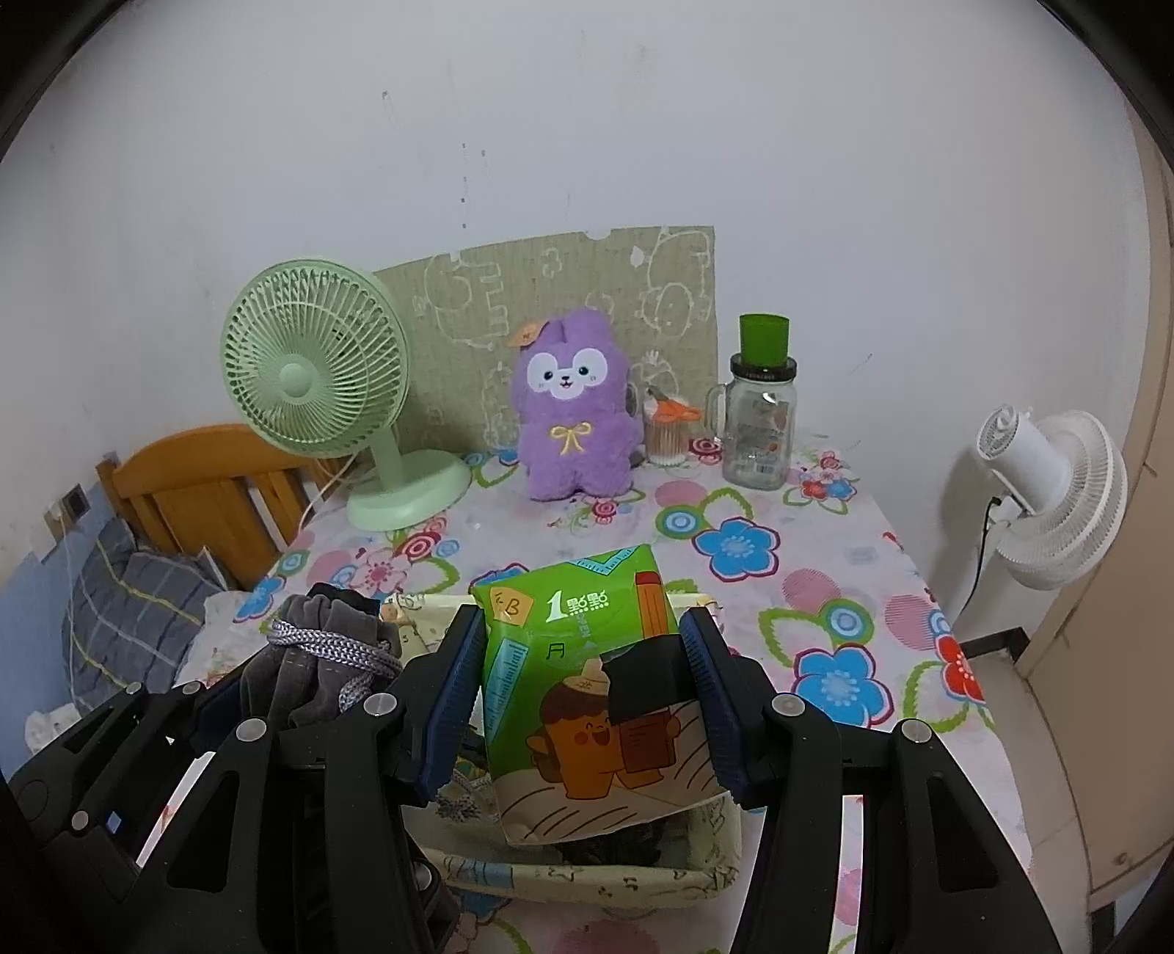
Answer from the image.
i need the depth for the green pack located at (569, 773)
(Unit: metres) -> Roughly 0.083 m.
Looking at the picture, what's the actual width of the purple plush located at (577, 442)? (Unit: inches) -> Roughly 4.8 in.
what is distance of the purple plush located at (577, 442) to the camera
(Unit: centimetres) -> Roughly 47.6 cm.
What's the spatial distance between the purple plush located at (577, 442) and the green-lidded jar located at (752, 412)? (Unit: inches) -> Roughly 7.3 in.
